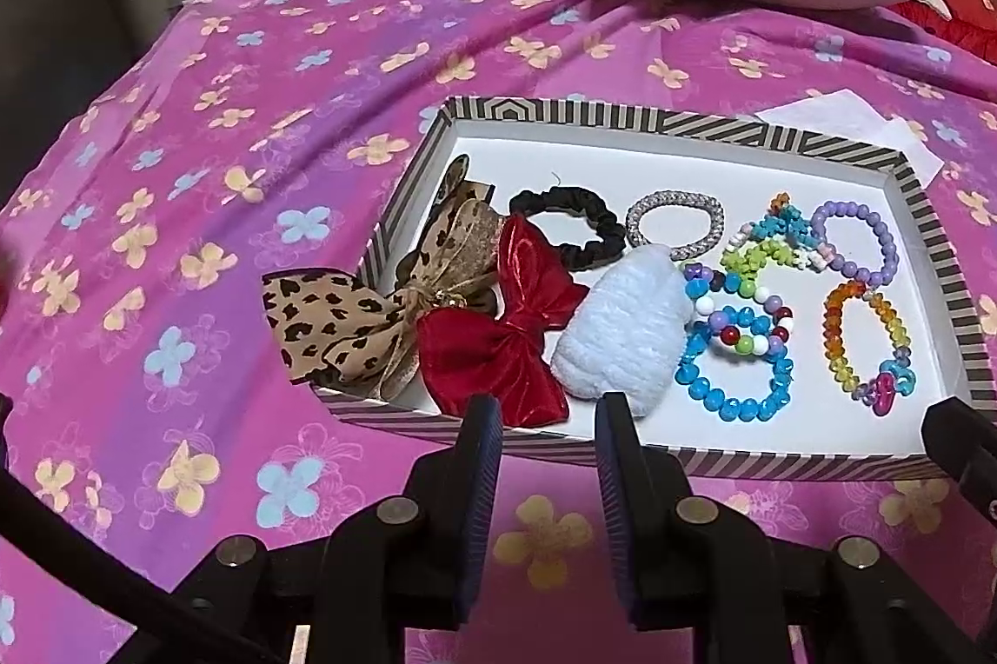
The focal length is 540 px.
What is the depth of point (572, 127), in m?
0.359
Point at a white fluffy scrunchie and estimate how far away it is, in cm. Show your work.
Location: (639, 295)
Edge pixels: (578, 306), (683, 344)
Size in pixels = √((683 - 578)² + (344 - 306)²) = 112 px
Actual size ≈ 4.7 cm
Distance = focal length · actual size / size in pixels = 540 · 4.7 / 112 = 22.7 cm
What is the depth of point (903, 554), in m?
0.187
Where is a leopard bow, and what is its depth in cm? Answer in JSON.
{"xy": [340, 334], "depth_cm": 21.4}
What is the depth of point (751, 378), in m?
0.252
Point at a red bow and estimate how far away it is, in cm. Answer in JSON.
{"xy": [470, 354], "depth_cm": 22.9}
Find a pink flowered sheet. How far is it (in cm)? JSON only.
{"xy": [156, 440], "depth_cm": 22.7}
